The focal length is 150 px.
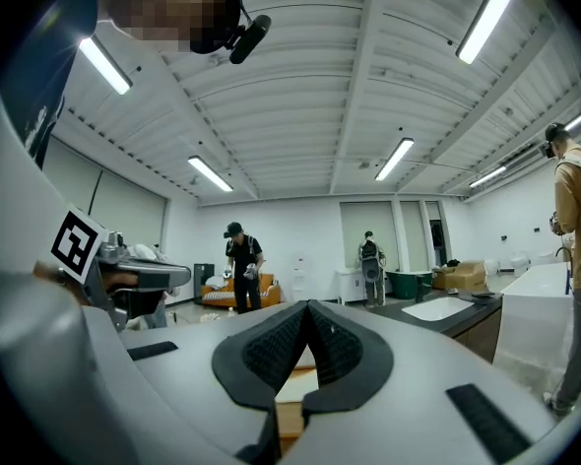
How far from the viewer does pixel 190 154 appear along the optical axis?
2.16m

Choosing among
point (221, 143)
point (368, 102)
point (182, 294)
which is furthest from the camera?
point (182, 294)

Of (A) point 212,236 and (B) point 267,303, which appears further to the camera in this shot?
(A) point 212,236

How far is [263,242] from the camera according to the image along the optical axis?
360.4cm

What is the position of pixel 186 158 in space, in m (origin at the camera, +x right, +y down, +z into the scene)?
(-1.883, -1.298, 2.256)

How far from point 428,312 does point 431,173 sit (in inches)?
143.08

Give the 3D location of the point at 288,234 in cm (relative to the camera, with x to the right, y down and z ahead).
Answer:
(-5.9, 5.9, 355.5)

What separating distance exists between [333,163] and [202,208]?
3668 mm

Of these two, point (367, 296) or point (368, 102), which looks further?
point (367, 296)

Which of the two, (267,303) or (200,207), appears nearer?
(267,303)

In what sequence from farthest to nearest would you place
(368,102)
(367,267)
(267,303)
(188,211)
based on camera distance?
(188,211), (267,303), (367,267), (368,102)

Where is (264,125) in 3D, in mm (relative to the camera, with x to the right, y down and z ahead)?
(-378, -1414, 1730)

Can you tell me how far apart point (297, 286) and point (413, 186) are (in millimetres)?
3931

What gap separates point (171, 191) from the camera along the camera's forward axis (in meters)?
3.05

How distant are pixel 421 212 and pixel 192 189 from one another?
20.459 feet

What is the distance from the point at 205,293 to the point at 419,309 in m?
3.68

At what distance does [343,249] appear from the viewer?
10.904ft

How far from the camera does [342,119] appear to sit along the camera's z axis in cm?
157.2

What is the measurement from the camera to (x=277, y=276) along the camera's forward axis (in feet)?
11.27

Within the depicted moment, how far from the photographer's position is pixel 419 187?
311.2 centimetres

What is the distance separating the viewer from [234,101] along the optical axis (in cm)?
134.4

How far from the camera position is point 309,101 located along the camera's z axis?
1.36 meters

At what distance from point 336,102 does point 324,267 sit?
3062 mm
